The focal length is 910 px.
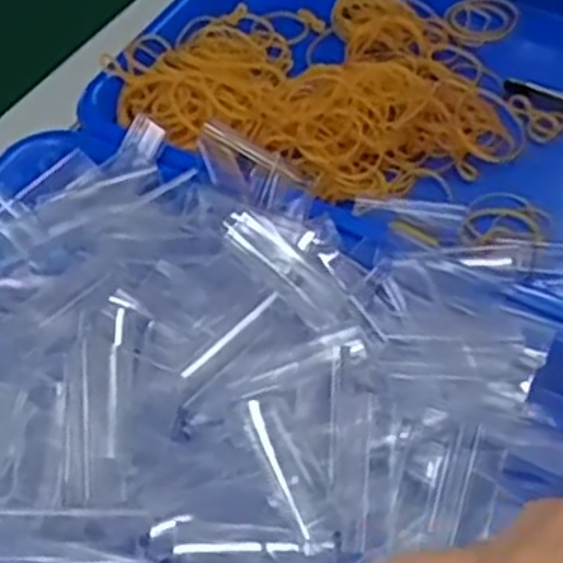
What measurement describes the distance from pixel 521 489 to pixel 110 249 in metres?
0.187

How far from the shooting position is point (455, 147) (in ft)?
1.547

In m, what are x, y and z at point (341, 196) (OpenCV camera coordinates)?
(0.030, -0.042, 0.455)

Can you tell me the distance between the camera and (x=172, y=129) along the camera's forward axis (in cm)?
46.2

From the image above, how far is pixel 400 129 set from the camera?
1.539 feet

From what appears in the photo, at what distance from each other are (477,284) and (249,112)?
0.162 metres

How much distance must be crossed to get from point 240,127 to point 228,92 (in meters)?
0.027

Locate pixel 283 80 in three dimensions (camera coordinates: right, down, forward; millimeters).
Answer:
(1, -109, 497)

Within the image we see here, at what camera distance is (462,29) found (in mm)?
535

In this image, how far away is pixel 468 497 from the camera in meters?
0.332

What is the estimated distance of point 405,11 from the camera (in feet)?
1.687

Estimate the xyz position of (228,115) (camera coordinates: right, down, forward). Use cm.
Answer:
(-2.7, -8.6, 47.3)

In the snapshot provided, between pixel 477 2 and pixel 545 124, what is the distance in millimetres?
106

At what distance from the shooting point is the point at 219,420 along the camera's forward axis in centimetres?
34.0

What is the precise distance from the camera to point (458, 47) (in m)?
0.528

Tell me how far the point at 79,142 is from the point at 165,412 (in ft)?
0.574

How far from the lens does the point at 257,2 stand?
1.999 feet
